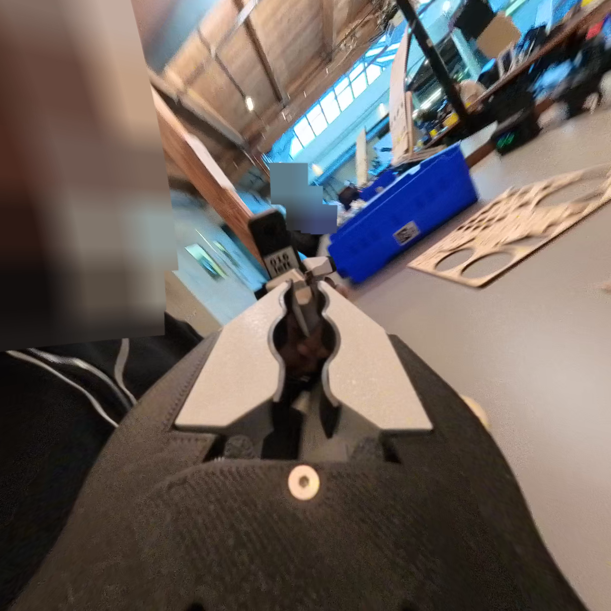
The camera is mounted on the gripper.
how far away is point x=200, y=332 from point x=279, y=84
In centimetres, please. Roughly 462.9 centimetres
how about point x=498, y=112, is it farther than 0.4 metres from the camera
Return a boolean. True
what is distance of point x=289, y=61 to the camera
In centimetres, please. Roughly 465.6 centimetres
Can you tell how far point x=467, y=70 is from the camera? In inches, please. Roughly 190.6 inches
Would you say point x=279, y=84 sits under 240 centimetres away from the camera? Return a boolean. False
